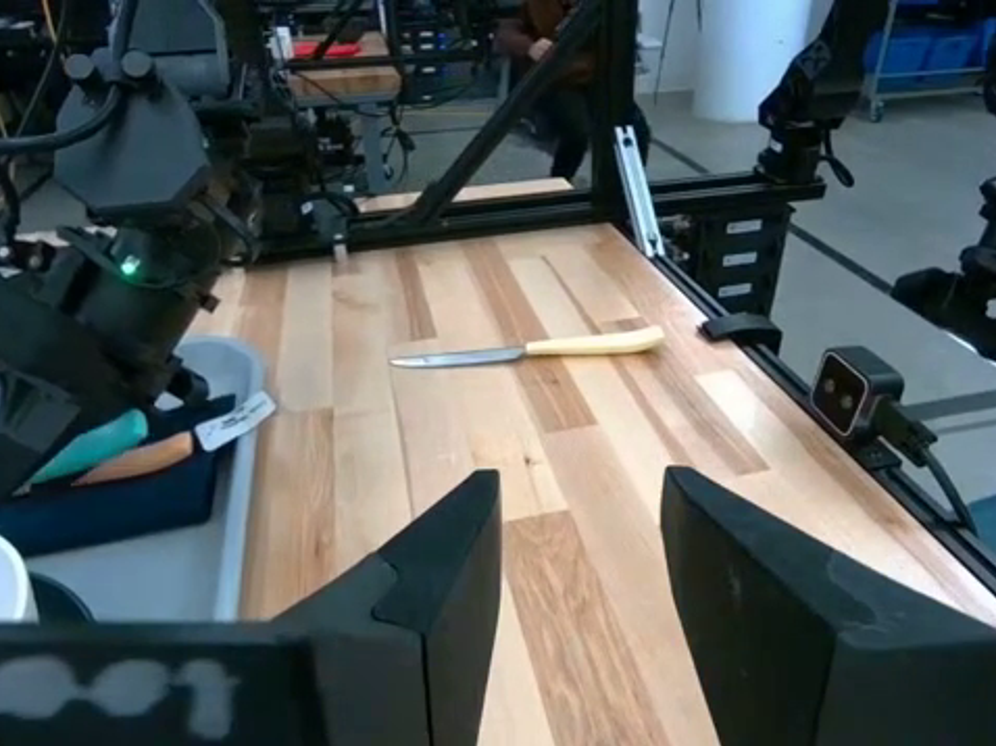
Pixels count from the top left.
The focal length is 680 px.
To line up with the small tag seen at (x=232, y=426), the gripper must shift left.
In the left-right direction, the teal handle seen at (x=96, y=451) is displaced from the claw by twenty-six centimetres left.
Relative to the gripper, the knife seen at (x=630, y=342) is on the right.
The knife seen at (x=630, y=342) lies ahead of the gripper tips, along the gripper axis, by forty-two centimetres.
